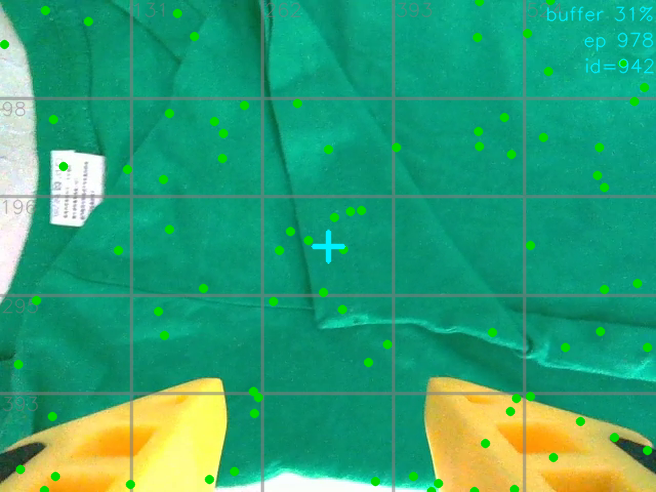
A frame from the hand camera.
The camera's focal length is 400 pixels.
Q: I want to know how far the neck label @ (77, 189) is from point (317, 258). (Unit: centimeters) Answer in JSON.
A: {"result_cm": 10.6}
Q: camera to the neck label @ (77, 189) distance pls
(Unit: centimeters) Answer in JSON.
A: {"result_cm": 16.8}
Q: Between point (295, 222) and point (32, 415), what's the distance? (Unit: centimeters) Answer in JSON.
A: {"result_cm": 13.6}
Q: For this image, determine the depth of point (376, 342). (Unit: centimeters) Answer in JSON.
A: {"result_cm": 18.0}
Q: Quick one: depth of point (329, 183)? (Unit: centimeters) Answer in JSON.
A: {"result_cm": 17.6}
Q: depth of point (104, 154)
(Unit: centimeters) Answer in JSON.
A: {"result_cm": 16.9}
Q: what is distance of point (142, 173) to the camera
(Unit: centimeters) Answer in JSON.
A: {"result_cm": 16.9}
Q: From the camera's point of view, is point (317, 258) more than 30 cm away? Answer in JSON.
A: {"result": false}
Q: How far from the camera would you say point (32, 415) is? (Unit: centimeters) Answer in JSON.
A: {"result_cm": 16.6}
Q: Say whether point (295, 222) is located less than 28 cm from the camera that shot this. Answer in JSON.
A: {"result": true}
